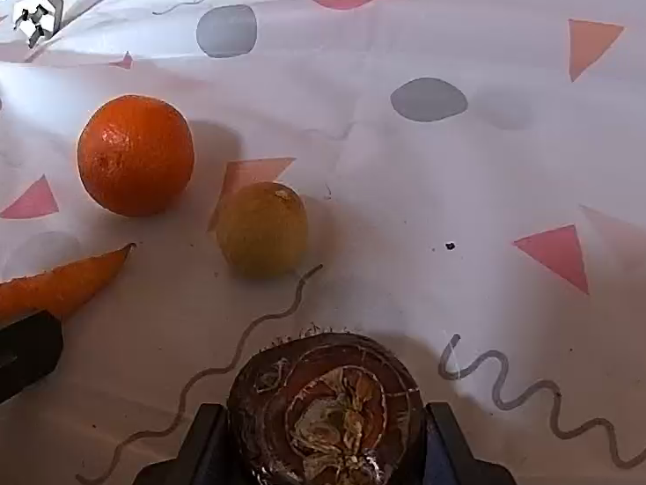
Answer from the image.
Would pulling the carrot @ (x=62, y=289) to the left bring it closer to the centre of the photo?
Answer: no
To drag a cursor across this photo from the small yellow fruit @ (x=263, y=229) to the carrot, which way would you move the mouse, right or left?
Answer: left
